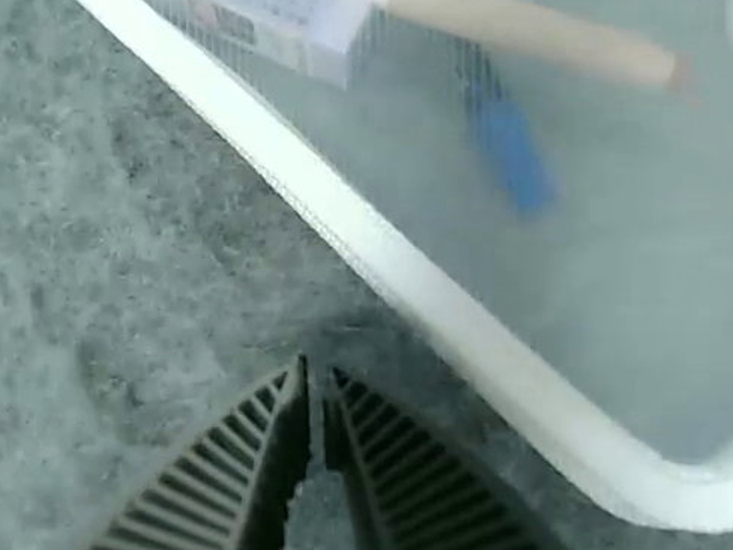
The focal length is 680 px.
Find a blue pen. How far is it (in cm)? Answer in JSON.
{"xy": [496, 117], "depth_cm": 16.0}
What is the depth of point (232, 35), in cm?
17.2
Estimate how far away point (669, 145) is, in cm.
15.4
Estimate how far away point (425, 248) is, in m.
0.156
